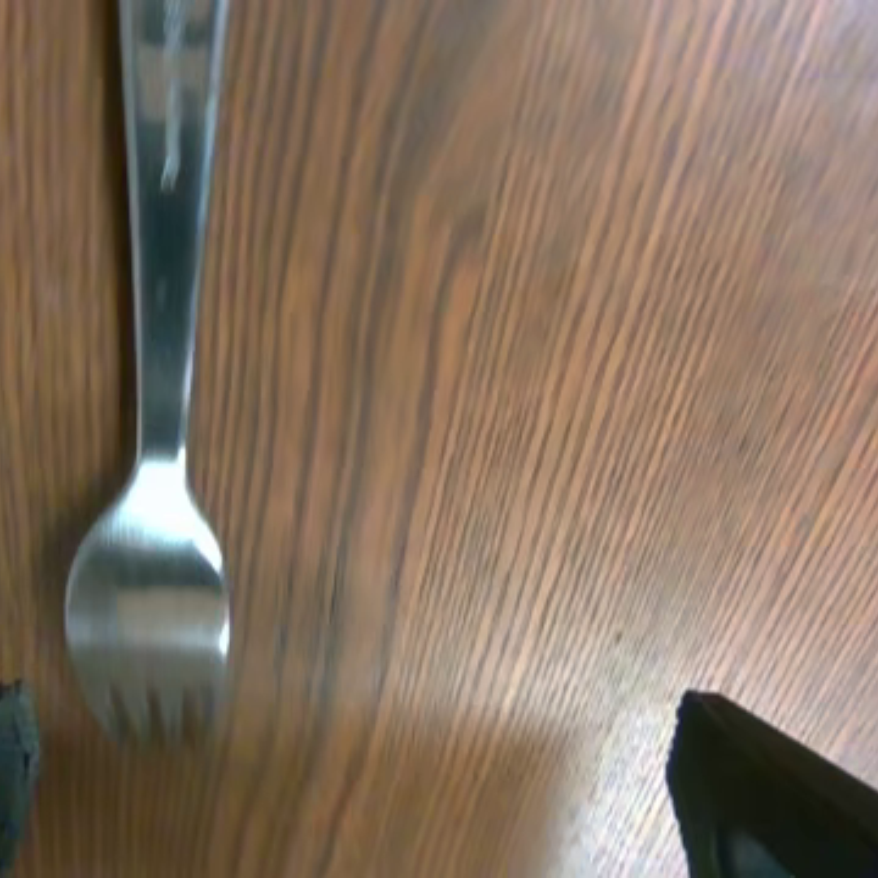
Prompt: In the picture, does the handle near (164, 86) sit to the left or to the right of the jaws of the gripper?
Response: left

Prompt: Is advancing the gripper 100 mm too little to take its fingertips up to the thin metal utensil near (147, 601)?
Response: nope

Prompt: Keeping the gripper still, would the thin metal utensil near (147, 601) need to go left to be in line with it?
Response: nope

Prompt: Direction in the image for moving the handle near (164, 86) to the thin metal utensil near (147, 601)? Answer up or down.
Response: down

